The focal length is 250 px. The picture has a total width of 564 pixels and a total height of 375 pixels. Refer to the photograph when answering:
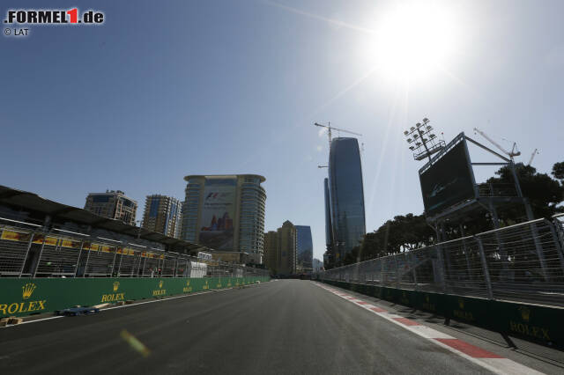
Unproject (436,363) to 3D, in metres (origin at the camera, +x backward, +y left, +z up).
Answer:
(-3.65, -2.26, -2.58)

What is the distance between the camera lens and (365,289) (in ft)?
62.9

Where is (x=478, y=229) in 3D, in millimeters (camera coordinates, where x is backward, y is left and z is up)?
(-35531, -27871, -5950)

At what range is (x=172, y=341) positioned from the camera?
472 cm

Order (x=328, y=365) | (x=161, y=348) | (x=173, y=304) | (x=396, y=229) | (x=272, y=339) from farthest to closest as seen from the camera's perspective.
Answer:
1. (x=396, y=229)
2. (x=173, y=304)
3. (x=272, y=339)
4. (x=161, y=348)
5. (x=328, y=365)

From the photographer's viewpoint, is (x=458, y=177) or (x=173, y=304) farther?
(x=458, y=177)

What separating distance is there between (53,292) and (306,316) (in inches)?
314

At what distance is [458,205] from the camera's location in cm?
2588

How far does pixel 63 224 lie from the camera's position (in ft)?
86.5

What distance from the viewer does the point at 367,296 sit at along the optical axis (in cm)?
1758

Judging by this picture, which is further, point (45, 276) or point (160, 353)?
point (45, 276)

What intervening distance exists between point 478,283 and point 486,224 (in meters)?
34.6

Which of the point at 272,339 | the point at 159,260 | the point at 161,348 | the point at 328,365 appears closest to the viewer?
the point at 328,365

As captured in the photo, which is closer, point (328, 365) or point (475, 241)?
point (328, 365)

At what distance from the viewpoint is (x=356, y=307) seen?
34.8 feet

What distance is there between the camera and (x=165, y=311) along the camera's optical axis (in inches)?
338

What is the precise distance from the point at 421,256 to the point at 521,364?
296 inches

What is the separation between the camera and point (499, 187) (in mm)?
29766

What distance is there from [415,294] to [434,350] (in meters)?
7.33

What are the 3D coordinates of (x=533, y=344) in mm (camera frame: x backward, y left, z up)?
(-4844, -4875, -3048)

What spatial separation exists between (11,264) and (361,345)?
10120 millimetres

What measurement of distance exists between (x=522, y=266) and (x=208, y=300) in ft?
39.8

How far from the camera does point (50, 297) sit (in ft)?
25.3
